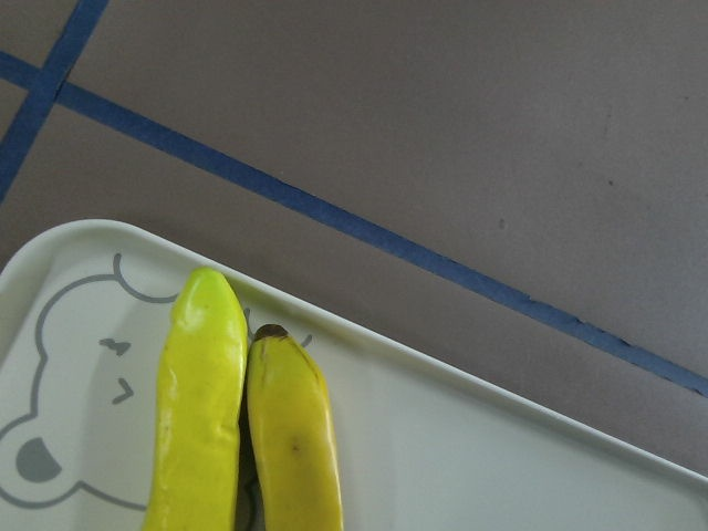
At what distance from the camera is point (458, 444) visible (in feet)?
0.78

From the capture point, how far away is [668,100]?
0.29 m

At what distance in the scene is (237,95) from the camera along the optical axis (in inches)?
8.77

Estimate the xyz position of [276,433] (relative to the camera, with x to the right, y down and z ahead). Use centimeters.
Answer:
(-2.7, 5.8, 18.0)

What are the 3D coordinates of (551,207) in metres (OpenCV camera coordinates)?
(0.101, -0.031, 0.264)

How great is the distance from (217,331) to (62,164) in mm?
93

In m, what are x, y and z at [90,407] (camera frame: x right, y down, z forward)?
(-0.101, 0.053, 0.197)

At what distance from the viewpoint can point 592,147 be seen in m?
0.27

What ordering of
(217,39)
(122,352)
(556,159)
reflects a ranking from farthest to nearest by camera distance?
(556,159) > (217,39) > (122,352)

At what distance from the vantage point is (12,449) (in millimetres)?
188

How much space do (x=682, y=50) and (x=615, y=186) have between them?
9.9 centimetres

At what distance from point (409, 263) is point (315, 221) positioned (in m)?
0.05

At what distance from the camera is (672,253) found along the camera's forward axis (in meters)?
0.28

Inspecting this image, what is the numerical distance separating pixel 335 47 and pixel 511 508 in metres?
0.23

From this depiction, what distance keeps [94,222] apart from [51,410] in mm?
73

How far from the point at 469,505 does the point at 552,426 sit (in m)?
0.06

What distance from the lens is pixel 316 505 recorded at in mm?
180

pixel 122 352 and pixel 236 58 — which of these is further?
pixel 236 58

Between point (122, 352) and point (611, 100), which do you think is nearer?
point (122, 352)

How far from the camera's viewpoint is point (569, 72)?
27.3 cm

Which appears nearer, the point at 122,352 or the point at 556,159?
the point at 122,352

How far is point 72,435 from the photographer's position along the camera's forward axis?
194mm

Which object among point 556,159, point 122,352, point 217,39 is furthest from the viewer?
point 556,159
